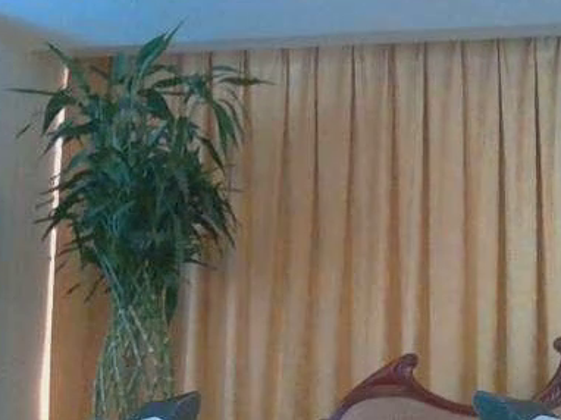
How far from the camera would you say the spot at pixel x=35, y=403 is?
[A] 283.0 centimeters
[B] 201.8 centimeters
[A]

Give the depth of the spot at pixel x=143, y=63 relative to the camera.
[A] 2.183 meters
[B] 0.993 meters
[A]

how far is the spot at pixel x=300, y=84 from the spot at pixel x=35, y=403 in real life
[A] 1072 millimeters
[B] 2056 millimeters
[B]

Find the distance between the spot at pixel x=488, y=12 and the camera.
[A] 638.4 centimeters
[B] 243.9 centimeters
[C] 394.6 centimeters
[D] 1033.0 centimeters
[B]

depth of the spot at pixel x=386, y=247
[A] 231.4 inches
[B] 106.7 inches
[B]

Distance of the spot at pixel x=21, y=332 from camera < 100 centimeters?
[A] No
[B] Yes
[A]

